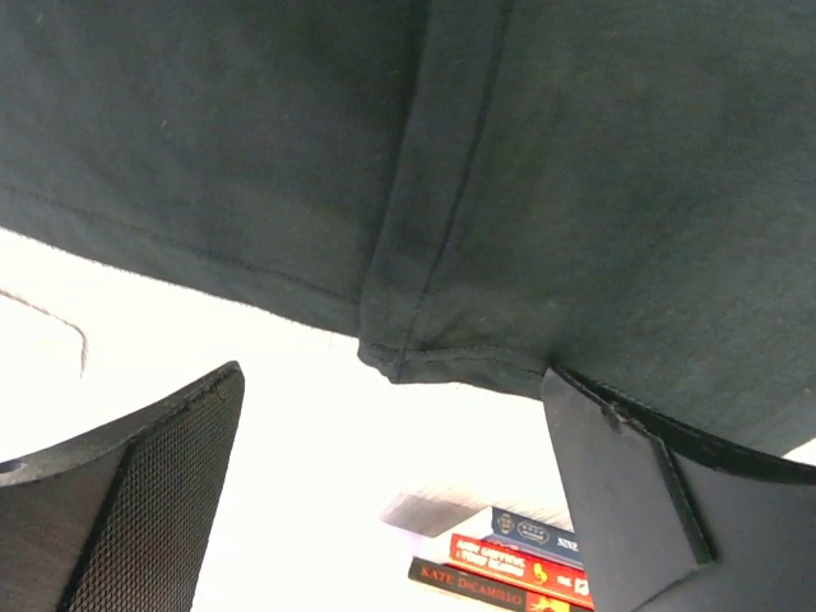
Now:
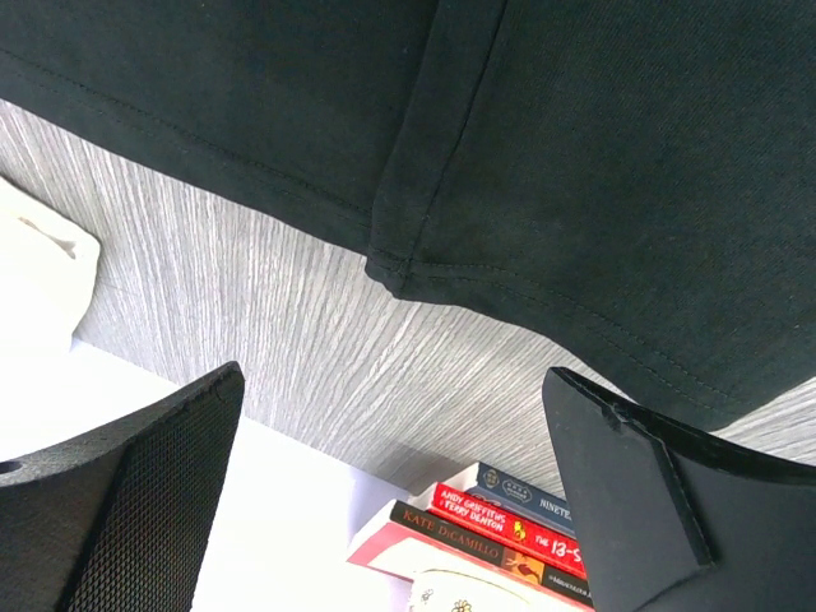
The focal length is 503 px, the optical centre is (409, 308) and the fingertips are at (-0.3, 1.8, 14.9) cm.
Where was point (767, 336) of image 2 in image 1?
[777, 399]
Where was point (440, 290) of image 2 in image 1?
[437, 372]
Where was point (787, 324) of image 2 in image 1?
[796, 388]
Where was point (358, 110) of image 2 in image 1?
[336, 210]
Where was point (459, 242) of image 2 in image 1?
[453, 327]
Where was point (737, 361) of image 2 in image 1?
[749, 423]
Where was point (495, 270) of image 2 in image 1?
[491, 348]
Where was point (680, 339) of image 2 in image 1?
[687, 404]
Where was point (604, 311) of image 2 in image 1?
[607, 379]
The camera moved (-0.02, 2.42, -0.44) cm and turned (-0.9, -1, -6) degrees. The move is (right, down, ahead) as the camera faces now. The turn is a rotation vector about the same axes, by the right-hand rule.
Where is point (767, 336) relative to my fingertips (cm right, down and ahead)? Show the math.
Match in image 1: (777, 399)
Lens distortion: small
With the camera's turn undone = (777, 399) rotated by (0.9, 1, 6) degrees = (778, 431)
Disparity in y = 431 - 336 = 95 px
Pixels from centre = 431 - 308 = 123 px
Depth = (focal length * move down - pixels from centre * move ahead) / disparity = (503 * 2.42 - 123 * (-0.44)) / 95 = (1217.26 - (-54.12)) / 95 = 1271.38 / 95 = 13.4 cm
Right of the camera: about 9.7 cm
Down from the camera: about 0.7 cm
Offset = (right, down, depth) - fingertips = (9.7, 0.7, 13.4) - (-0.3, 1.8, 14.9) = (10.0, -1.1, -1.5) cm
Between the fingers? no
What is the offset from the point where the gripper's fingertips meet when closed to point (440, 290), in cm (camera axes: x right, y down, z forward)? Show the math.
Match in image 1: (437, 372)
Lens distortion: small
With the camera's turn undone = (437, 372) rotated by (0.9, 1, 6) degrees = (439, 367)
Disparity in y = 367 - 290 = 77 px
Pixels from centre = 367 - 308 = 59 px
Depth = (focal length * move down - pixels from centre * move ahead) / disparity = (503 * 2.42 - 59 * (-0.44)) / 77 = (1217.26 - (-25.96)) / 77 = 1243.22 / 77 = 16.1 cm
Right of the camera = (x - centre x) * depth / focal length = (440 - 409) * 16.1 / 503 = 1.0 cm
Down from the camera = (y - centre y) * depth / focal length = (290 - 308) * 16.1 / 503 = -0.6 cm
Offset = (right, down, depth) - fingertips = (1.0, -0.6, 16.1) - (-0.3, 1.8, 14.9) = (1.3, -2.4, 1.2) cm
Between the fingers? no
